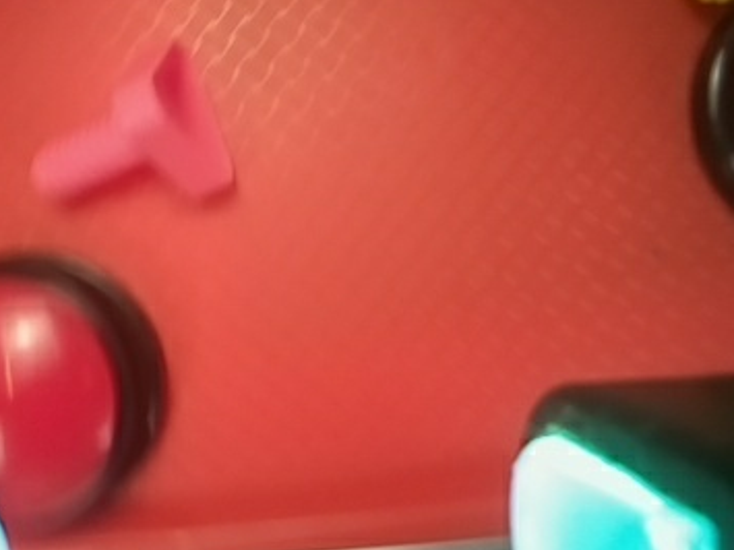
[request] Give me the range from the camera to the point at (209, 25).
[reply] 22.3 cm
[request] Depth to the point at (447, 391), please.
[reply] 22.8 cm
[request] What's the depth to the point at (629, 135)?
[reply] 23.1 cm
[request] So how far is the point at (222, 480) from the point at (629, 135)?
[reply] 17.5 cm
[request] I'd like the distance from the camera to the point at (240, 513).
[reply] 22.2 cm
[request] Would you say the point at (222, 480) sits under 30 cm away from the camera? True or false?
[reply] True
